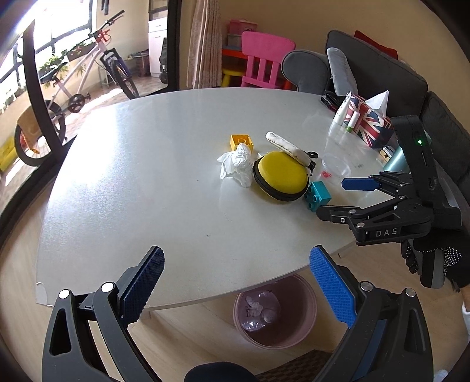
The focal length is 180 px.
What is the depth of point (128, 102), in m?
0.411
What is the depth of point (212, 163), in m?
0.282
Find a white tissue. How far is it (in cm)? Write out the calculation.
Position in the image: (237, 163)
Opposite edges: (220, 168), (252, 163)
Apparent size = √((252 − 220)² + (168 − 163)²) = 32 px
Actual size ≈ 4.5 cm
Depth = focal length × actual size / apparent size = 180 × 4.5 / 32 = 25.3 cm
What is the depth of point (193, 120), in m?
0.356
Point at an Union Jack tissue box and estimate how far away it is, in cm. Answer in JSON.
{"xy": [372, 126], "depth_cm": 37.3}
